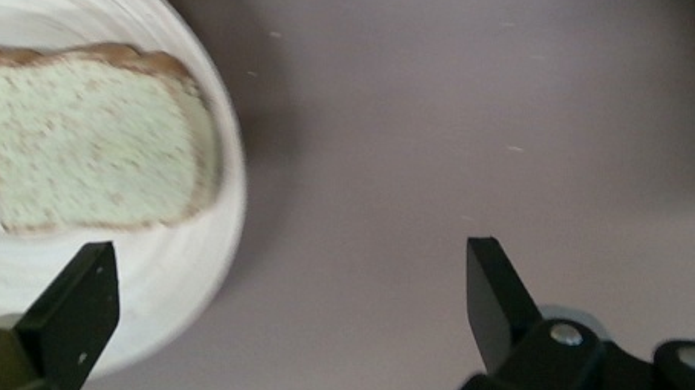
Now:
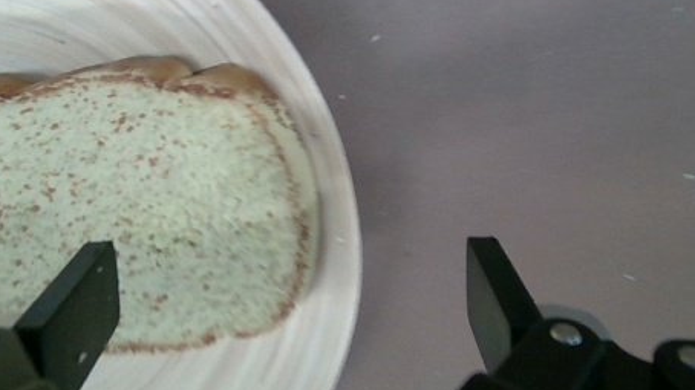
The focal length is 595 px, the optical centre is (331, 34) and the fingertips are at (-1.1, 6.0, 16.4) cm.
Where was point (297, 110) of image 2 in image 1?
[203, 84]
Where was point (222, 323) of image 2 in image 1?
[152, 214]
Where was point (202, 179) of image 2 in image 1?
[139, 124]
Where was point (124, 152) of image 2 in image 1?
[92, 103]
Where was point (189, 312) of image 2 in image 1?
[133, 205]
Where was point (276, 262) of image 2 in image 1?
[183, 179]
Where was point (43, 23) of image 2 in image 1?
[48, 17]
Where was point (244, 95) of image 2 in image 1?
[161, 74]
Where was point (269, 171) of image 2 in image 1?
[177, 122]
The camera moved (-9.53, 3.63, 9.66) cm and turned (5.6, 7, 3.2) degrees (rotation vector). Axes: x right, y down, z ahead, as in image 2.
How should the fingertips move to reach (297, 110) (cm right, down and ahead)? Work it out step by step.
Same point in image 1: (203, 84)
Lens distortion: small
Without the rotation = (203, 84) rotated by (-5.6, -7, -3.2) degrees = (127, 156)
Shift in x = 127 − 297 = -170 px
Pixels from centre = 127 − 331 = -204 px
Depth = (focal length × move right − pixels from centre × move ahead) / shift = (595 × (-9.53) − (-204) × 9.66) / (-170) = (-5670.35 − (-1970.64)) / (-170) = -3699.71 / (-170) = 21.8 cm
Right of the camera = (x − centre x) × depth / focal length = (297 − 331) × 21.8 / 595 = -1.2 cm
Down from the camera = (y − centre y) × depth / focal length = (110 − 34) × 21.8 / 595 = 2.8 cm
Offset = (right, down, depth) − fingertips = (-1.2, 2.8, 21.8) − (-1.1, 6.0, 16.4) = (-0.1, -3.2, 5.4) cm
Between the fingers? no
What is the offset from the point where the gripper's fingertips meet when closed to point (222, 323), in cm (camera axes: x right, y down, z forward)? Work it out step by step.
Same point in image 1: (152, 214)
Lens distortion: small
Without the rotation = (152, 214) rotated by (-5.6, -7, -3.2) degrees = (74, 303)
Shift in x = 74 − 222 = -148 px
Pixels from centre = 74 − 331 = -257 px
Depth = (focal length × move right − pixels from centre × move ahead) / shift = (595 × (-9.53) − (-257) × 9.66) / (-148) = (-5670.35 − (-2482.62)) / (-148) = -3187.73 / (-148) = 21.5 cm
Right of the camera = (x − centre x) × depth / focal length = (222 − 331) × 21.5 / 595 = -3.9 cm
Down from the camera = (y − centre y) × depth / focal length = (323 − 34) × 21.5 / 595 = 10.4 cm
Offset = (right, down, depth) − fingertips = (-3.9, 10.4, 21.5) − (-1.1, 6.0, 16.4) = (-2.8, 4.4, 5.1) cm
Between the fingers? no
